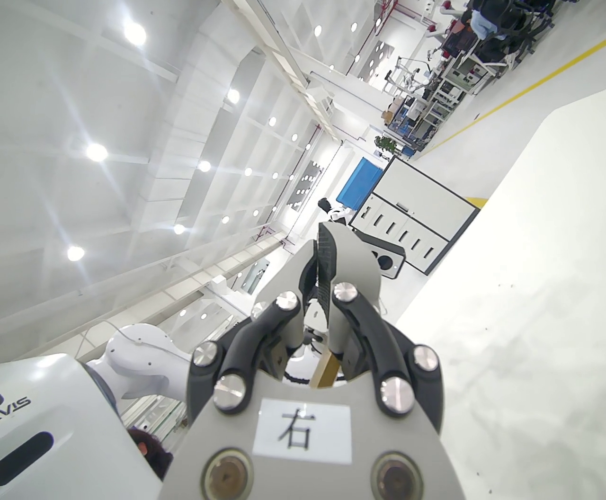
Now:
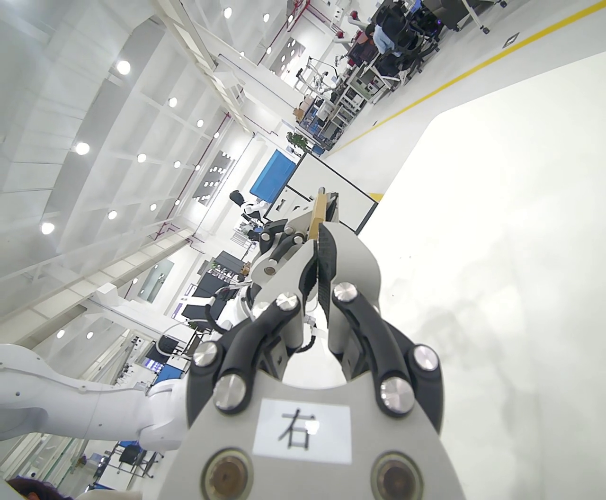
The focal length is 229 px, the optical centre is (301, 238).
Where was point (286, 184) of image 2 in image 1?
[372, 191]
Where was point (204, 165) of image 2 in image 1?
[297, 175]
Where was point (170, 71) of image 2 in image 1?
[269, 95]
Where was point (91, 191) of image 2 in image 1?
[208, 201]
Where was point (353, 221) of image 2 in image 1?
[447, 229]
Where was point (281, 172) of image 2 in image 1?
[367, 179]
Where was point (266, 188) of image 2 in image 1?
[352, 196]
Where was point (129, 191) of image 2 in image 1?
[236, 201]
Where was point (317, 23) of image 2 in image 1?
[406, 21]
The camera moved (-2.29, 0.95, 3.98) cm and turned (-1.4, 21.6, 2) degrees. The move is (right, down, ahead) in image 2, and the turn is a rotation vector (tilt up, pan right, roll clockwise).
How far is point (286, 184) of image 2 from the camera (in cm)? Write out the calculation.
In image 1: (372, 191)
Lens distortion: small
Without the rotation = (372, 191) rotated by (1.4, -21.6, -2) degrees = (282, 186)
Disparity in x = 282 − 286 = -4 px, too small to triangulate
Depth ≈ 200.2 cm
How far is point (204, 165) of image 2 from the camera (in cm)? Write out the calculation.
In image 1: (297, 175)
Lens distortion: small
Without the rotation = (297, 175) rotated by (1.4, -21.6, -2) degrees = (203, 165)
Disparity in x = 203 − 204 = -1 px, too small to triangulate
Depth ≈ 598.0 cm
